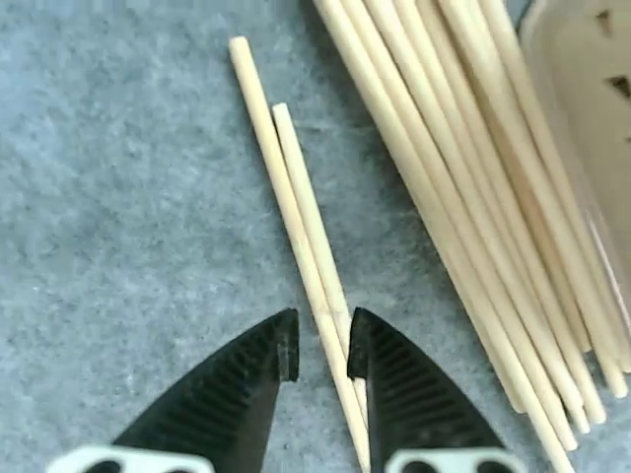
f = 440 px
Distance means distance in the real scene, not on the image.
The distance of the spot at column 331, row 28 from the spot at column 409, row 356 is about 9cm.
The camera depth at the spot at column 409, row 356 is 11cm.
From where the picture was taken, the spot at column 30, row 99 is about 12cm away.
Along the camera's viewing axis, the spot at column 331, row 28 is 12cm out.
The spot at column 533, row 22 appears at a camera distance of 13cm.
In this image, the depth of the spot at column 602, row 121 is roughly 11cm.
The spot at column 30, row 99 lies at a distance from the spot at column 602, row 121 of about 15cm.
The range from the camera to the spot at column 305, row 352 is 15cm.
